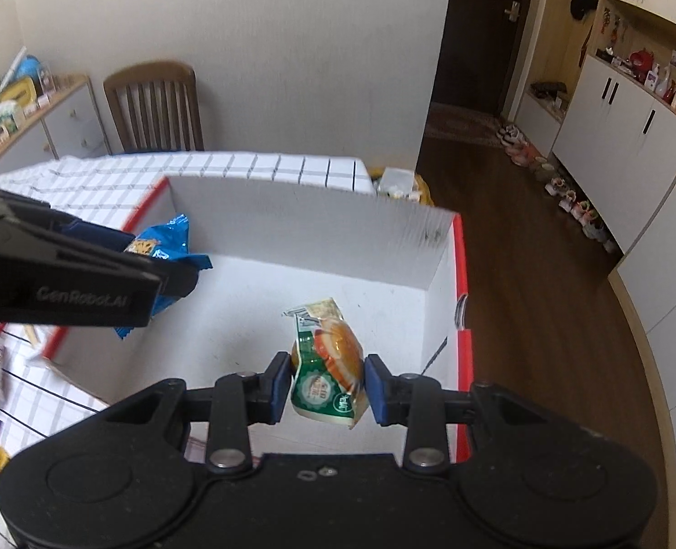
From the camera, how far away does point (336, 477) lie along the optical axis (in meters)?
0.052

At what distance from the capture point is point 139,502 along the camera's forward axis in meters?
0.038

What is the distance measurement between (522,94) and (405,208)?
279.1cm

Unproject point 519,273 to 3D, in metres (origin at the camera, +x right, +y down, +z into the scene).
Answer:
(0.840, -0.007, 1.411)

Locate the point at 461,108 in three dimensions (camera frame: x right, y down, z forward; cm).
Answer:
(106.1, -142.6, 251.3)

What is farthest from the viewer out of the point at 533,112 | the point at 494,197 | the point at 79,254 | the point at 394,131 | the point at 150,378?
the point at 533,112

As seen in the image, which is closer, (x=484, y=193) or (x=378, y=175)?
(x=378, y=175)

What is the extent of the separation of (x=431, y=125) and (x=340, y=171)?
6.977 ft

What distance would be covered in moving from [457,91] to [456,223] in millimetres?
2737

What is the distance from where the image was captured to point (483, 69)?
221.5 centimetres

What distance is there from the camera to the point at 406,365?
0.300 m

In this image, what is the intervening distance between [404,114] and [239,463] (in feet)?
4.073

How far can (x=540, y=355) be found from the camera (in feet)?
3.722

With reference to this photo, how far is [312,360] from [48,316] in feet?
0.326

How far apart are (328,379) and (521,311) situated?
1.385m

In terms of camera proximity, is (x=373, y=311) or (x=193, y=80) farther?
(x=193, y=80)

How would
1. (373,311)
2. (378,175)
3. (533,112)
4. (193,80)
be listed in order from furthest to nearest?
(533,112) → (378,175) → (193,80) → (373,311)

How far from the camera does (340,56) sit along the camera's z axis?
941mm

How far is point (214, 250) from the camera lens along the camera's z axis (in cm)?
36.3

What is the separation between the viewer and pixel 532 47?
185.4cm

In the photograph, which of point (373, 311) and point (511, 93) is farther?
point (511, 93)

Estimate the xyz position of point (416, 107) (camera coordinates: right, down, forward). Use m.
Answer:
(0.280, -0.595, 1.081)

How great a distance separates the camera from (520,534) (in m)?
0.033
